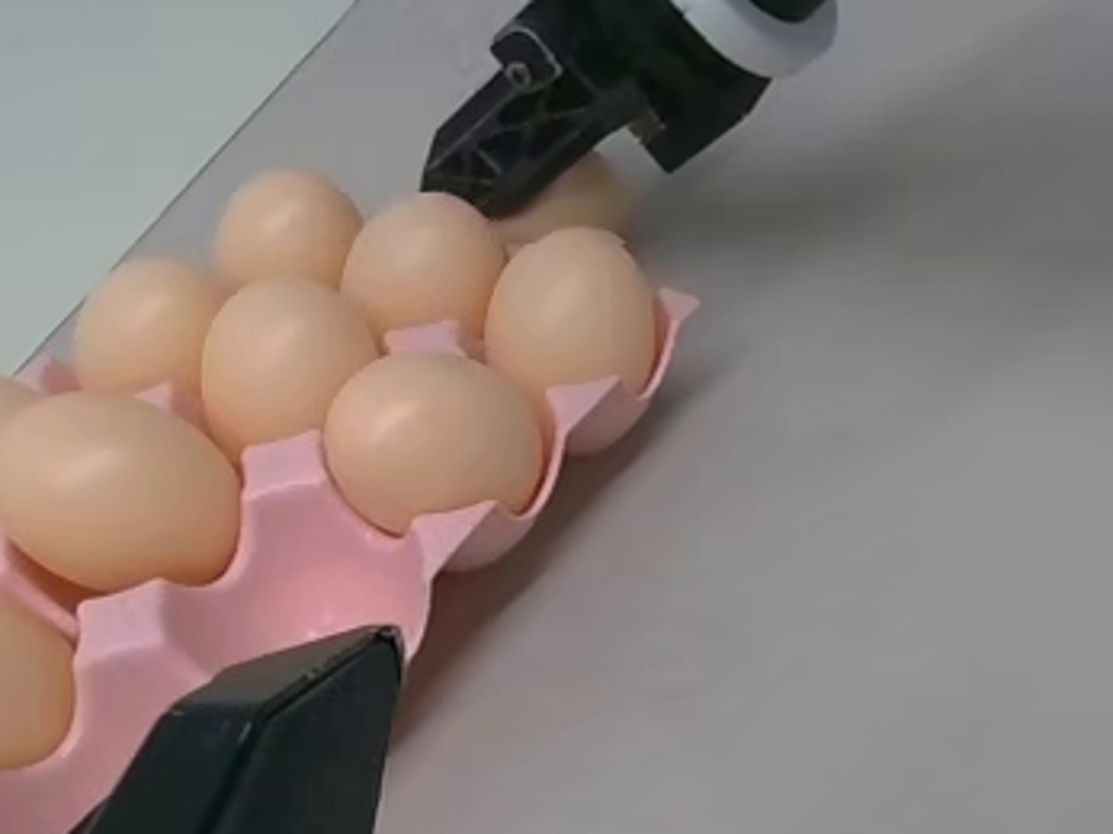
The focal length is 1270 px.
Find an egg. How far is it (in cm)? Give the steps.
Location: (117, 498)
Endpoints: (115, 396), (115, 588)
Size in pixels = 588 - 396 = 192 px
True size ~ 3.9 cm
Depth = focal length * true size / size in pixels = 1270 * 3.9 / 192 = 25.8 cm
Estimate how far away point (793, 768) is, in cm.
23.7
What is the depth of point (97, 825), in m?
0.069
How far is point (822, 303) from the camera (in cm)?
33.2
